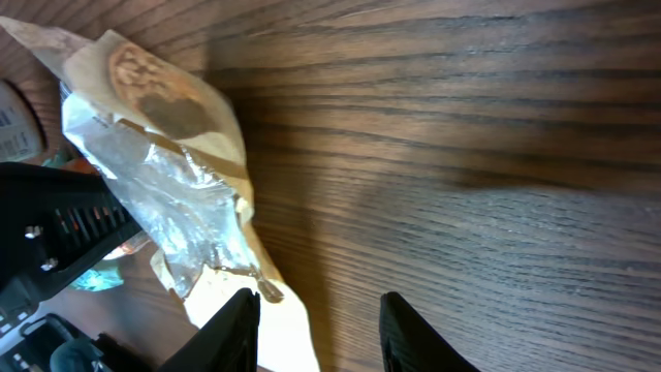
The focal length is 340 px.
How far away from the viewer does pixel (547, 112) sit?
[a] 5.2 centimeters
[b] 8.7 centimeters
[b] 8.7 centimeters
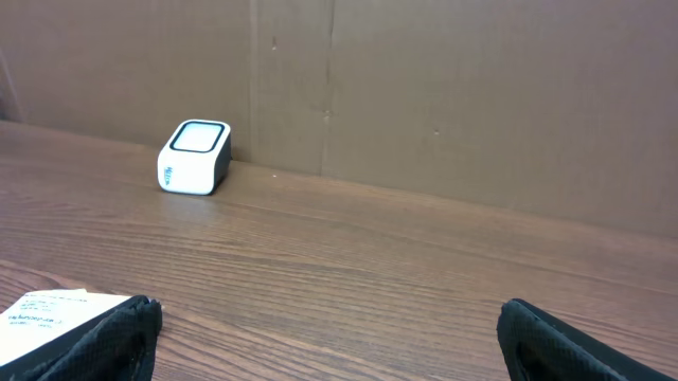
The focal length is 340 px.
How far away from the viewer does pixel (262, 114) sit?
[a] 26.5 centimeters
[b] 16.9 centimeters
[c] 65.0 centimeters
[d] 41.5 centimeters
[c] 65.0 centimeters
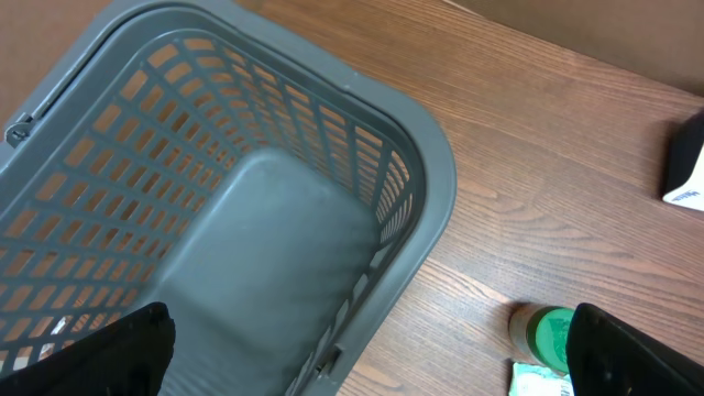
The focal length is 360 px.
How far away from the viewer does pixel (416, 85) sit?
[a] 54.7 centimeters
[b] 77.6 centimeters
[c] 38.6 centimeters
[a] 54.7 centimeters
